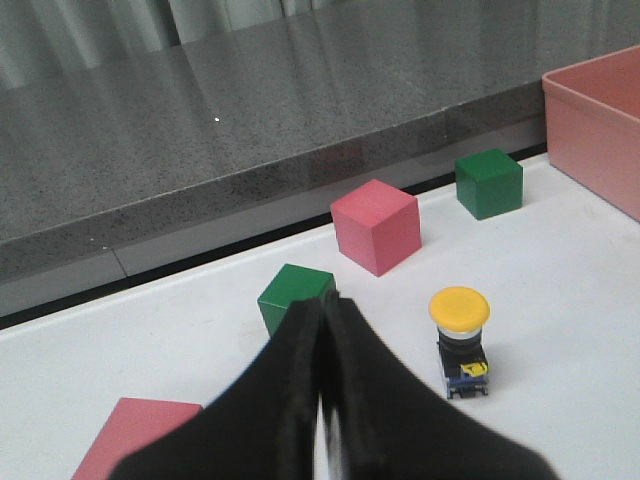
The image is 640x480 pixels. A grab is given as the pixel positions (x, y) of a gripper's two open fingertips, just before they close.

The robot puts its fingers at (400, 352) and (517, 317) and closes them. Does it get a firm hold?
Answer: Yes

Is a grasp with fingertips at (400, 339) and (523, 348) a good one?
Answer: Yes

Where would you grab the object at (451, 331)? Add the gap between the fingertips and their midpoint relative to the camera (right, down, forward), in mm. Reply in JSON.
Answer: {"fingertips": [[415, 337], [506, 338]], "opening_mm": 60, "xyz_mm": [95, 82, 337]}

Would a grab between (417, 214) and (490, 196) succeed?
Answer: No

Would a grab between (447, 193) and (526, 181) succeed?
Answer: Yes

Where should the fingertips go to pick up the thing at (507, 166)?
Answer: [[446, 198], [530, 178]]

